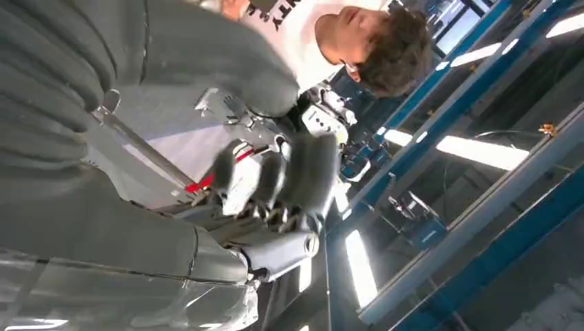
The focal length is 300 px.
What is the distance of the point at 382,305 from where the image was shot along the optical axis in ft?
8.16

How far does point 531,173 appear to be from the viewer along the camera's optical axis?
2143 millimetres

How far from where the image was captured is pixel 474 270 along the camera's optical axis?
1.95 meters

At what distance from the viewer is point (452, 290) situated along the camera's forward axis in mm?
1995

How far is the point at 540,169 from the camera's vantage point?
2.13m

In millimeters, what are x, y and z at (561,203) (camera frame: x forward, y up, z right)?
(1798, -215, 1641)

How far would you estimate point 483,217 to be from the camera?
7.337 ft

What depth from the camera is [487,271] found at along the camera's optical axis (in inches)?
76.21

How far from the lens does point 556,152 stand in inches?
82.49

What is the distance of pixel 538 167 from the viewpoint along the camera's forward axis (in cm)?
212.9
